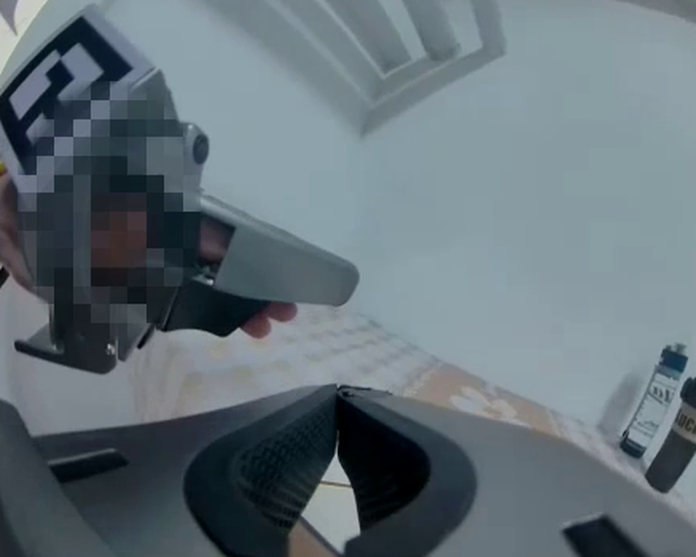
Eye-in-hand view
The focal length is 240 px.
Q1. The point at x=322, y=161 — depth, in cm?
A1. About 81.7 centimetres from the camera.

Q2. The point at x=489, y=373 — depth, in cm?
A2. About 58.4 centimetres from the camera.

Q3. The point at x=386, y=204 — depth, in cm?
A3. About 83.3 centimetres from the camera.

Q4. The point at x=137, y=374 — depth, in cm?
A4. About 37.3 centimetres from the camera.

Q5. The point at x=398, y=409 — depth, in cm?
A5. About 8.3 centimetres from the camera.

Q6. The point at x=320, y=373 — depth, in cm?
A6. About 38.4 centimetres from the camera.

